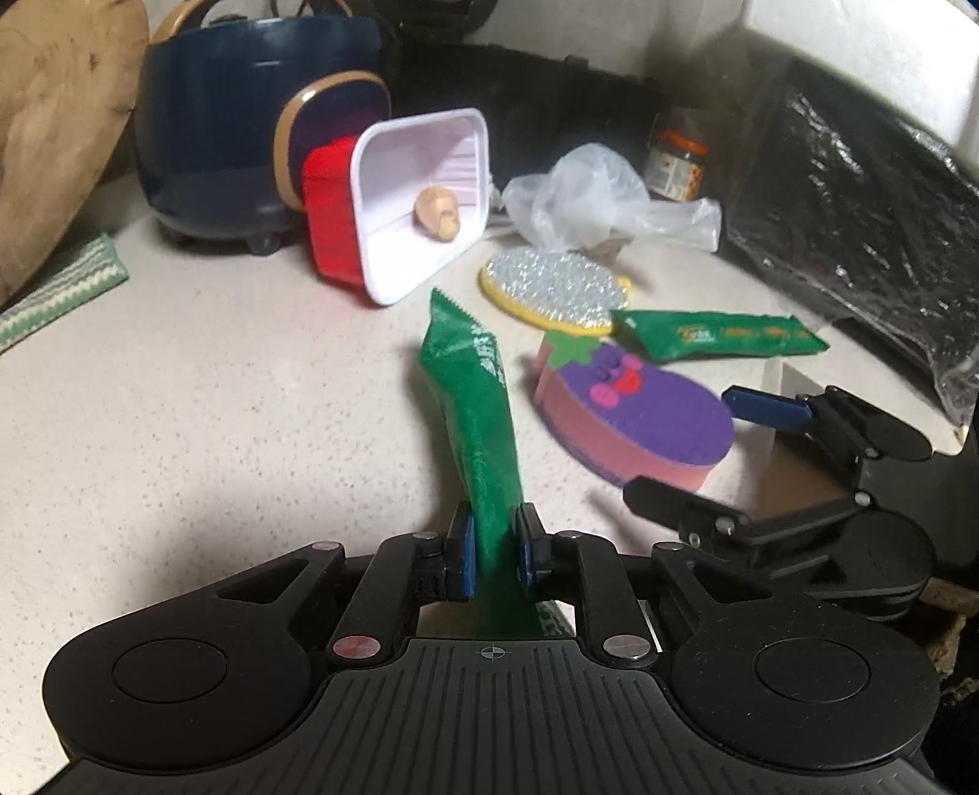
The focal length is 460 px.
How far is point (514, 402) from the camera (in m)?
0.244
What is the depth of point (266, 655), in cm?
5.5
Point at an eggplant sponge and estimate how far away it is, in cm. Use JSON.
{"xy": [636, 421], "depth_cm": 20.2}
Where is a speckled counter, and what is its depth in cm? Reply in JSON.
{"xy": [214, 398], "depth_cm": 20.8}
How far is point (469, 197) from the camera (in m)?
0.370
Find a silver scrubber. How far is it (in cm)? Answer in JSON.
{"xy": [557, 290], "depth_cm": 31.2}
